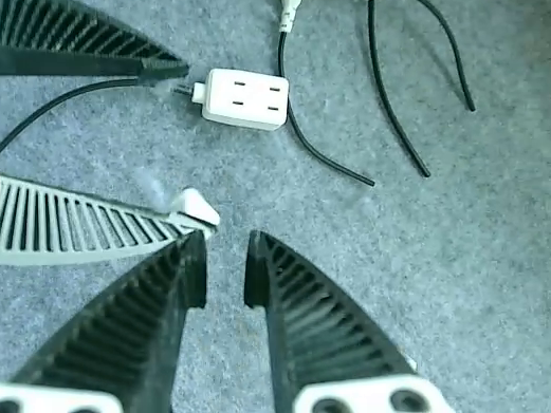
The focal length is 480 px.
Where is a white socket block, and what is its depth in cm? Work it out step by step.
Position in the image: (244, 98)
Opposite edges: (192, 91), (286, 105)
Span in the image = √((286 - 192)² + (105 - 91)²) = 95 px
Physical span ≈ 5.7 cm
Depth = focal length × physical span / span in the image = 480 × 5.7 / 95 = 28.8 cm
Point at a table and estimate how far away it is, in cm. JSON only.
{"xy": [490, 222], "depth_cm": 34.8}
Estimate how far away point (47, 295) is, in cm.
27.2
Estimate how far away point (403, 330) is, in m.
0.328
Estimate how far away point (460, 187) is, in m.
0.343
